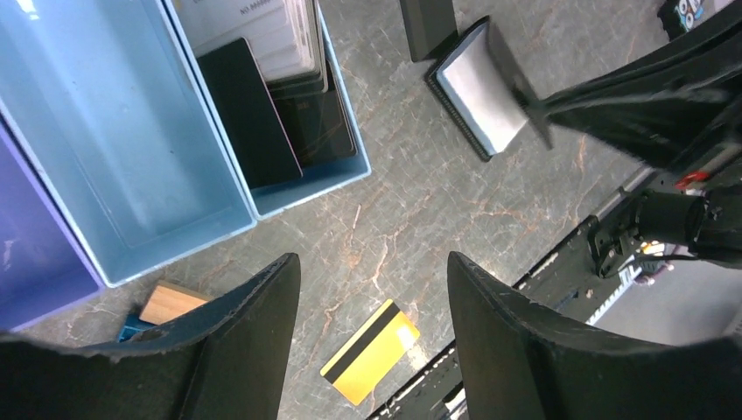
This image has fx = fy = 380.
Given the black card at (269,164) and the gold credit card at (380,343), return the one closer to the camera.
black card
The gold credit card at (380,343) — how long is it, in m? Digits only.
0.085
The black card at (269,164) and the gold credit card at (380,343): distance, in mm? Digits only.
190
